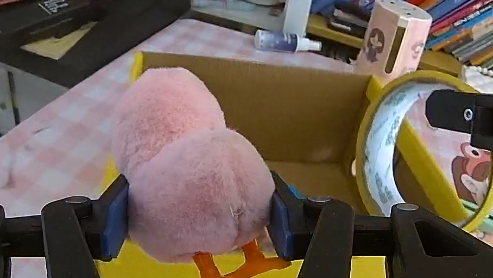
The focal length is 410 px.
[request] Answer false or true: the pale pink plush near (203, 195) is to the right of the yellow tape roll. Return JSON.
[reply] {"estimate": "false"}
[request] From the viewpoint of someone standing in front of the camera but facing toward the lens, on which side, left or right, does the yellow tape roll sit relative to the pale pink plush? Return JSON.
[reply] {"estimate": "left"}
